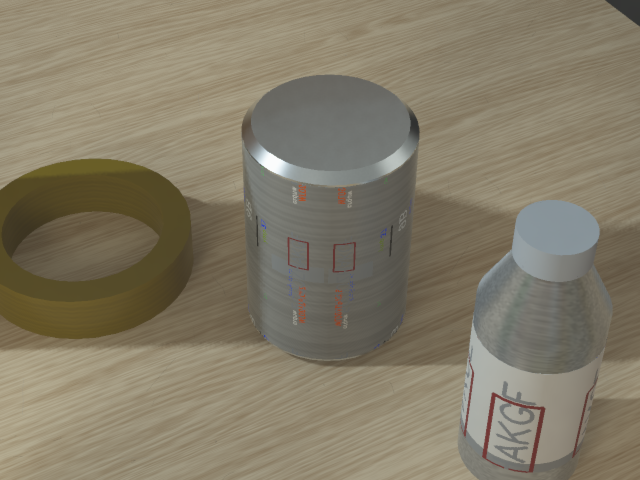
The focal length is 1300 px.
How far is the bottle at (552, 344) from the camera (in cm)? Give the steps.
Actual size ~ 5.0 cm
Edges: (471, 333), (603, 352)
Size in pixels = sqrt((603 - 471)**2 + (352 - 333)**2) = 133 px
Depth = focal length * actual size / size in pixels = 1300 * 5.0 / 133 = 48.9 cm
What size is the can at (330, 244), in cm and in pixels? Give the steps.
Actual size ~ 12.6 cm
Edges: (330, 75), (330, 360)
Size in pixels = 360 - 75 = 285 px
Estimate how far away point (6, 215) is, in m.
0.62
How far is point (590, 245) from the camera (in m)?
0.46
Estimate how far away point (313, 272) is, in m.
0.54
